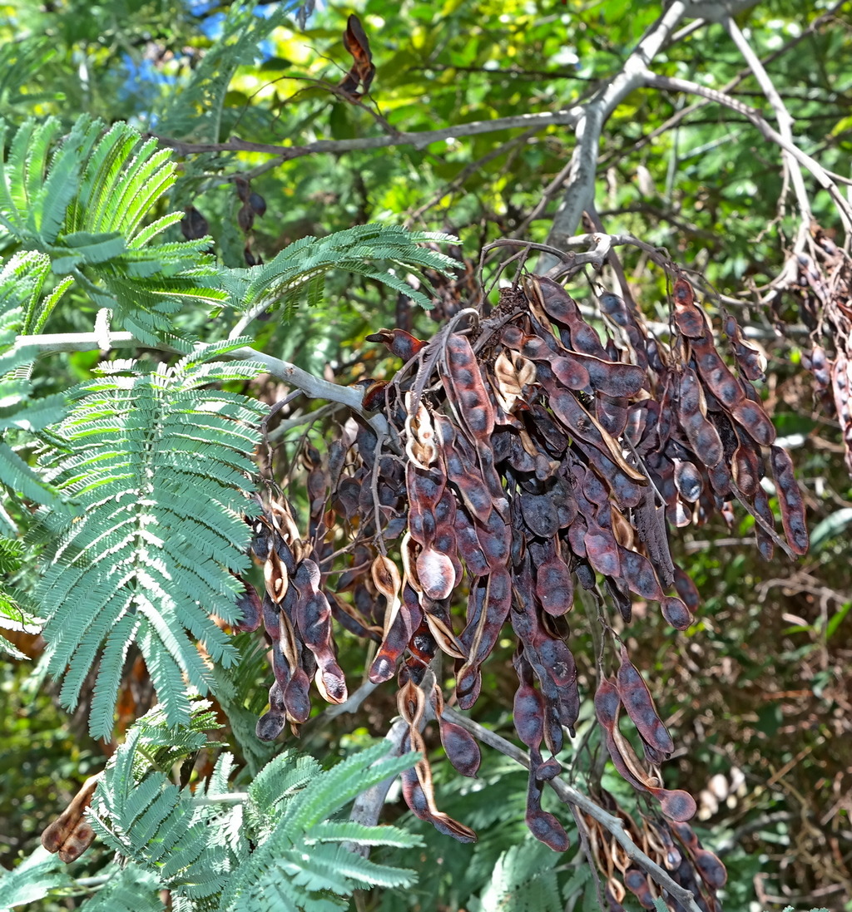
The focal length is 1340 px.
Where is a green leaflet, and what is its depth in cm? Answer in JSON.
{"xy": [147, 527], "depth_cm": 41.4}
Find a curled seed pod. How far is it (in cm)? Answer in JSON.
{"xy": [641, 706], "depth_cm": 45.6}
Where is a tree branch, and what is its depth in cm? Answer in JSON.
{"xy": [378, 140], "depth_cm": 67.3}
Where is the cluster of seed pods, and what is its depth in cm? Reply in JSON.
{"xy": [517, 523], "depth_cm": 44.8}
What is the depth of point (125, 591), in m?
0.406
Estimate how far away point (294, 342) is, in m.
0.780
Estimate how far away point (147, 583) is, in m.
0.405
